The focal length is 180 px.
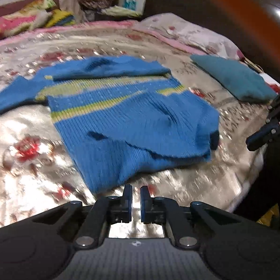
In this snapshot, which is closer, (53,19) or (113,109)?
(113,109)

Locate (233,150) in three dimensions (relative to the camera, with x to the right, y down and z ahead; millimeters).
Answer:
(178, 19, 303)

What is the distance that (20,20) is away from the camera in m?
1.096

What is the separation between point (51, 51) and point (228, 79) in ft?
2.156

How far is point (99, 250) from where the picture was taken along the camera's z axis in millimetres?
53

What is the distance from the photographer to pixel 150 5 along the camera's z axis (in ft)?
4.420

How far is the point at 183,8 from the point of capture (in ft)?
3.738

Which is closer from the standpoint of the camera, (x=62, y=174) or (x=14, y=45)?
(x=62, y=174)

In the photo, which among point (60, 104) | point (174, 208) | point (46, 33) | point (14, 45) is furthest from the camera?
point (46, 33)

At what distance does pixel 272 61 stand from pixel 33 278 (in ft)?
4.253

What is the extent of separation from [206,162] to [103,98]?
22.1 centimetres

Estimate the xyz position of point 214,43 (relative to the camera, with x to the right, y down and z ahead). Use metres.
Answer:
(0.393, -0.512, 0.767)

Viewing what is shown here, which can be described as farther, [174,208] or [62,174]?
[62,174]

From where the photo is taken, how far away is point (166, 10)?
4.135ft

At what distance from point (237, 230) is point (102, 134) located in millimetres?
230

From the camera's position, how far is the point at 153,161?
0.749ft

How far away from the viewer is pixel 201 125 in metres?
0.308

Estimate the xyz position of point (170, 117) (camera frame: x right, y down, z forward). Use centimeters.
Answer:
(5.7, -4.3, 32.5)

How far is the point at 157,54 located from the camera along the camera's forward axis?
658 millimetres

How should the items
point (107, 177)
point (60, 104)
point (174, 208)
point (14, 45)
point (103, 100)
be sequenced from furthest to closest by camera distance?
1. point (14, 45)
2. point (103, 100)
3. point (60, 104)
4. point (107, 177)
5. point (174, 208)

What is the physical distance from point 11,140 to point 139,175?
0.201 m

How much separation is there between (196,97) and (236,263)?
40.0cm

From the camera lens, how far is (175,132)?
0.298 metres
